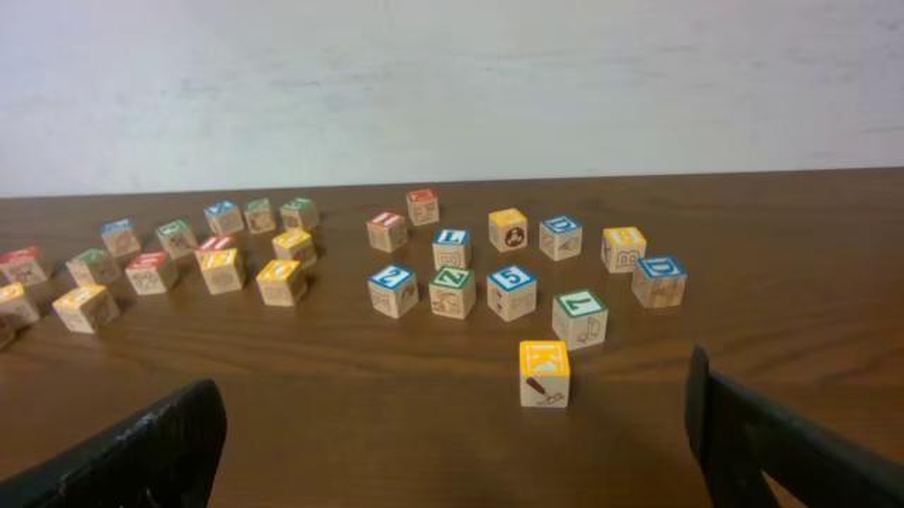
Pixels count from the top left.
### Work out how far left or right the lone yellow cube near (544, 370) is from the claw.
5.9 cm to the right

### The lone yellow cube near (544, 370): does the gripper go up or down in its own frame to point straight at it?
down

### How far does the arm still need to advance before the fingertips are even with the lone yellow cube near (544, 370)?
15.6 cm

